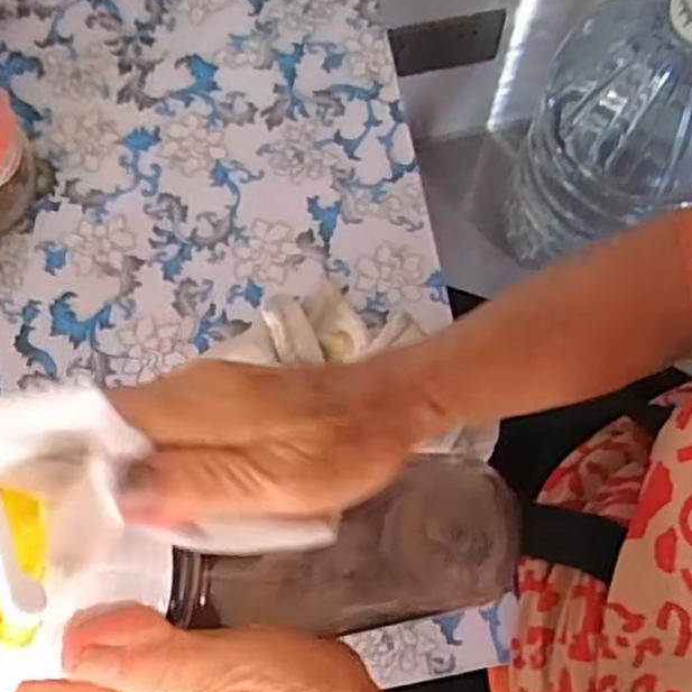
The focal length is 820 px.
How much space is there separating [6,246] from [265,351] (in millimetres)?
190

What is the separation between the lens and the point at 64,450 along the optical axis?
0.240 metres

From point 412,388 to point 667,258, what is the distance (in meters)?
0.148

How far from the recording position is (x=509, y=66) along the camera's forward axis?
1.035m

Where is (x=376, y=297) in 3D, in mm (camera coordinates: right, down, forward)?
(19, -31, 521)

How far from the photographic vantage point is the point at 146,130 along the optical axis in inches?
21.97

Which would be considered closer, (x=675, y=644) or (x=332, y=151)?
(x=675, y=644)

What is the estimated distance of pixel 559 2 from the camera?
3.076 feet

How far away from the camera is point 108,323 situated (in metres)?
0.519

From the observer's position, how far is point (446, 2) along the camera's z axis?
874 mm

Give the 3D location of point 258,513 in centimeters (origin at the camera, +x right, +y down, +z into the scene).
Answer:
(-2.7, 5.1, 25.3)

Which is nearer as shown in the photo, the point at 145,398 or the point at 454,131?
the point at 145,398

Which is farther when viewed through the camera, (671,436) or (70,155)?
(70,155)

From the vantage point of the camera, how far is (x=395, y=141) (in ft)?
1.810

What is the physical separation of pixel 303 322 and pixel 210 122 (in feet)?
0.543

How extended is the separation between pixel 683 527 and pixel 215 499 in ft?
0.646

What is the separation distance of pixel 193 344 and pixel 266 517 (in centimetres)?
27.1

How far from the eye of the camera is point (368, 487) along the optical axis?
0.268 meters

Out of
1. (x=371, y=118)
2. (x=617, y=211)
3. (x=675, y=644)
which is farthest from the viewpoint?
(x=617, y=211)

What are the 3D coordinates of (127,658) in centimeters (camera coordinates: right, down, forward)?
(-6.1, 8.8, 23.4)

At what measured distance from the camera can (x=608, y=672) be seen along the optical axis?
367 mm

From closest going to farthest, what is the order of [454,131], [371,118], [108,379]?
[108,379] < [371,118] < [454,131]

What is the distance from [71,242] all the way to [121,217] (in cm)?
3.6
